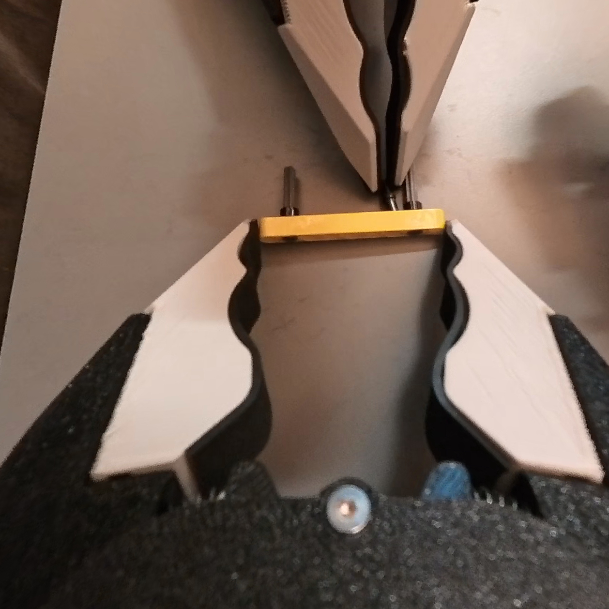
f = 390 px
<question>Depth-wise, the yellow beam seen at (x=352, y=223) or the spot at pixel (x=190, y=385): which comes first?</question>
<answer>The nearer one is the spot at pixel (x=190, y=385).</answer>
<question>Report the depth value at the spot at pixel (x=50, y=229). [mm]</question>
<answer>Looks like 181 millimeters.</answer>
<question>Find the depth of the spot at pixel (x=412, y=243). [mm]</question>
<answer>147 millimeters.</answer>
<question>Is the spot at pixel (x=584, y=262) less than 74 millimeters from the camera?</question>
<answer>Nope.</answer>
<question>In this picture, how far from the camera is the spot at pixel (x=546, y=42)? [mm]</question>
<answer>Estimated at 145 millimeters.</answer>
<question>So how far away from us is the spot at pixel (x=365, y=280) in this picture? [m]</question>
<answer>Depth: 0.150 meters.</answer>
